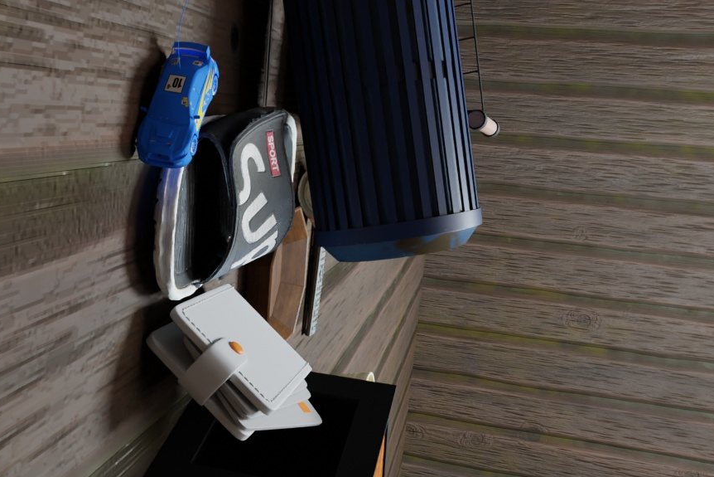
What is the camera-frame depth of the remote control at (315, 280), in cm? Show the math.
Edges: (314, 227), (303, 335)
Real size across the line of sight ≈ 12.6 cm
Apparent size = sqrt((314 - 303)^2 + (335 - 227)^2) = 109 px
Focal length ≈ 760 px
Depth = focal length * real size / apparent size = 760 * 12.6 / 109 = 87.9 cm
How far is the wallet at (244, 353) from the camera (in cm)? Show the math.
Edges: (190, 298), (316, 426)
Real size across the line of sight ≈ 11.6 cm
Apparent size = sqrt((316 - 190)^2 + (426 - 298)^2) = 180 px
Depth = focal length * real size / apparent size = 760 * 11.6 / 180 = 49.0 cm
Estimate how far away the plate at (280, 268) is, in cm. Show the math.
Edges: (296, 209), (296, 328)
Real size across the line of sight ≈ 10.7 cm
Apparent size = 328 - 209 = 119 px
Depth = focal length * real size / apparent size = 760 * 10.7 / 119 = 68.3 cm
